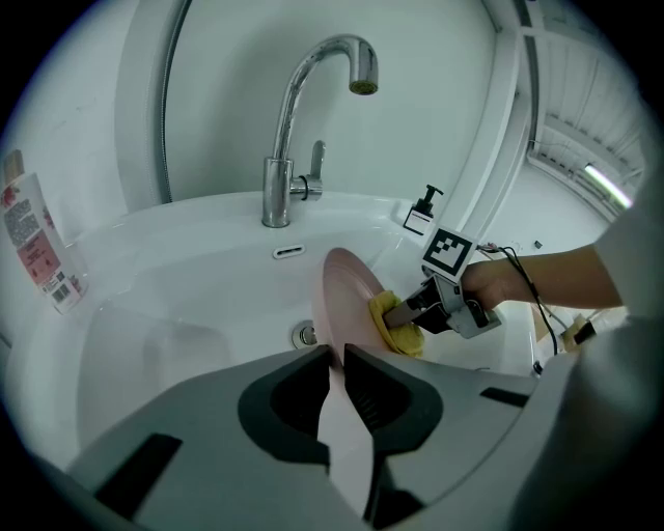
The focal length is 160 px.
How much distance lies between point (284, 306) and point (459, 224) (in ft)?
4.63

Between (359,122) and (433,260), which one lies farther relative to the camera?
(359,122)

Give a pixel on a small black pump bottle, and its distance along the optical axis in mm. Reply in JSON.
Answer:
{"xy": [419, 214], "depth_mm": 395}

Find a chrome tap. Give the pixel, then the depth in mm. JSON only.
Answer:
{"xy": [277, 192], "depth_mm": 212}

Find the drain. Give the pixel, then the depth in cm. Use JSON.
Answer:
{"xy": [302, 335], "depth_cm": 26.4}

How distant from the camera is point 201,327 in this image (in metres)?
0.20

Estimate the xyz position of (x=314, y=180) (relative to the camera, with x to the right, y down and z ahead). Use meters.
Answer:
(-0.033, -0.147, 0.246)

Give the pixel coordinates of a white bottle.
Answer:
[36, 249]

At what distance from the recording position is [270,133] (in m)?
0.30

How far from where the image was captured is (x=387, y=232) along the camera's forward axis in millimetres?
367

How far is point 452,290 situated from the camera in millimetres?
173

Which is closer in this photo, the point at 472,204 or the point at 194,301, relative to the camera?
the point at 194,301

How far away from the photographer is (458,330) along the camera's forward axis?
0.18 meters

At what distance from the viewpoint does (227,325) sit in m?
0.22

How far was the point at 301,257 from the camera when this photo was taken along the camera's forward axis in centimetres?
25.9

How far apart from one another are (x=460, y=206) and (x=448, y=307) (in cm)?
130.4

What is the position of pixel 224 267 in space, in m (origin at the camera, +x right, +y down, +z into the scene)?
(-0.151, 0.000, 0.191)

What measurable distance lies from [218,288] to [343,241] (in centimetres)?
22.9

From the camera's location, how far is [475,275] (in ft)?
0.56

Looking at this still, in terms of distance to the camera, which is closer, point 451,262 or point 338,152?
point 451,262

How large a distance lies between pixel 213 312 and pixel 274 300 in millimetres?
103
